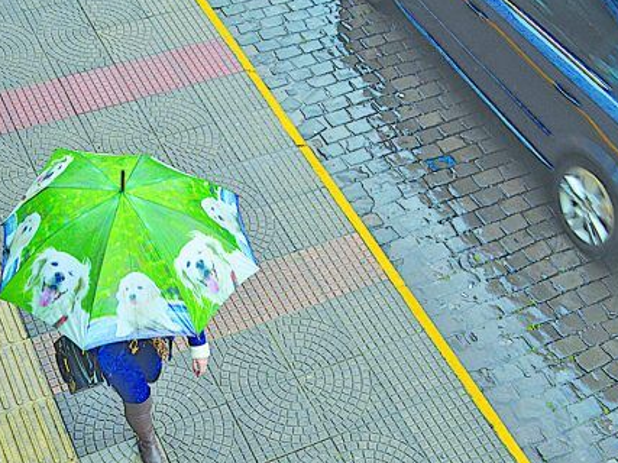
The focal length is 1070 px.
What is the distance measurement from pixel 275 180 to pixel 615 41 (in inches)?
105

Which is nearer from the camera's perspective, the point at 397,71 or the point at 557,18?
the point at 557,18

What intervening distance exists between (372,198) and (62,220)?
3.42 m

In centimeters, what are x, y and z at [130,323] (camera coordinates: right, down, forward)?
(-85, 44, 510)

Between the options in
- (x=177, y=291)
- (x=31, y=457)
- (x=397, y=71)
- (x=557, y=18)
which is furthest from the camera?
(x=397, y=71)

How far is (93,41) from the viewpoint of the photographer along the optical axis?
9.25 meters

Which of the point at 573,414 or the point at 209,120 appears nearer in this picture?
the point at 573,414

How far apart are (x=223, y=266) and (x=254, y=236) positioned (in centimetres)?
250

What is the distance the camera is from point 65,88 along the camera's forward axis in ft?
28.9

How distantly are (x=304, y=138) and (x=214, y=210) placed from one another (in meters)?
3.15

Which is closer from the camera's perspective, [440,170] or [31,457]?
[31,457]

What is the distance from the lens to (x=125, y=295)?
510 cm

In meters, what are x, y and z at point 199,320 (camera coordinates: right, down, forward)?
(-0.53, 0.43, 5.20)

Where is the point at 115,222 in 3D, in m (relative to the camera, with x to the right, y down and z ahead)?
(-0.93, -0.05, 5.14)

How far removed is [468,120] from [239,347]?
2960mm

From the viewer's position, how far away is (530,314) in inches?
295

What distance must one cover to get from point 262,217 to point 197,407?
5.65ft

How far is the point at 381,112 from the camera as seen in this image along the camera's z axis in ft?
29.1

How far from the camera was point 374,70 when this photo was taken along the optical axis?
9223 millimetres

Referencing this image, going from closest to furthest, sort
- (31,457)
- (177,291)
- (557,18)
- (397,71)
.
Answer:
(177,291) < (31,457) < (557,18) < (397,71)

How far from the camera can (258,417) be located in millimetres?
6778

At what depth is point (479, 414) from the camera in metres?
6.88

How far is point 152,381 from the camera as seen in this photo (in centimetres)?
588
